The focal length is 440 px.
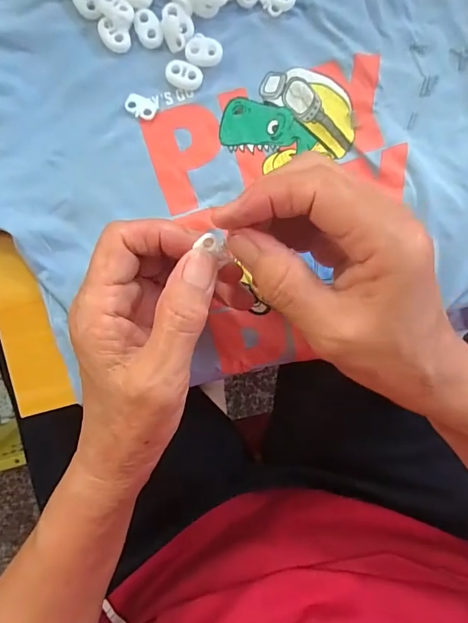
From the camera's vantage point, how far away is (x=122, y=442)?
0.20m

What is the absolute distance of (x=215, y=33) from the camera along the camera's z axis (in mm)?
274

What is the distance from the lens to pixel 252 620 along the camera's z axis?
0.893 ft

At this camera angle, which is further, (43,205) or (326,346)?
(43,205)

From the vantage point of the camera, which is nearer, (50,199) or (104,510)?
(104,510)

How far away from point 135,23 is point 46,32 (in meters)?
0.05

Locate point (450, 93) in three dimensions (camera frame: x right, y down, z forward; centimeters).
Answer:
(13.8, -13.9, 28.7)

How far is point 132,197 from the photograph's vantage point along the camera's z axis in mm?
269

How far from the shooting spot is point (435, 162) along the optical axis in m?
0.28

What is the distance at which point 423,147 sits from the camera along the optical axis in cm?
28.4

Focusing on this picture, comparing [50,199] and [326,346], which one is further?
[50,199]

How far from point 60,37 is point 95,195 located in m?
0.10

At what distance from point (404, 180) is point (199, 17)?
162 millimetres

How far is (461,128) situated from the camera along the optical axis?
28.6cm

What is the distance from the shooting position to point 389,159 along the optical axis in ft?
0.92

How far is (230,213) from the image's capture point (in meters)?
0.19

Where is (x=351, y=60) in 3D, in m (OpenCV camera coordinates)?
(0.073, -0.156, 0.279)

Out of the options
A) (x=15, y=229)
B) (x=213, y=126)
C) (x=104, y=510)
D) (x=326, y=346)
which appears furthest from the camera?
(x=213, y=126)

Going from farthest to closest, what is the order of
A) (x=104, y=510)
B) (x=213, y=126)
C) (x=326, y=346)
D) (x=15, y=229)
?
(x=213, y=126), (x=15, y=229), (x=104, y=510), (x=326, y=346)

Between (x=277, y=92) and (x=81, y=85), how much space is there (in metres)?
0.12

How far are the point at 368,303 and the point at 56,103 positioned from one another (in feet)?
0.72

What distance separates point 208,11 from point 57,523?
308mm

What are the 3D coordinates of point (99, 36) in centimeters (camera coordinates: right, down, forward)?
(-8.2, -16.7, 26.7)
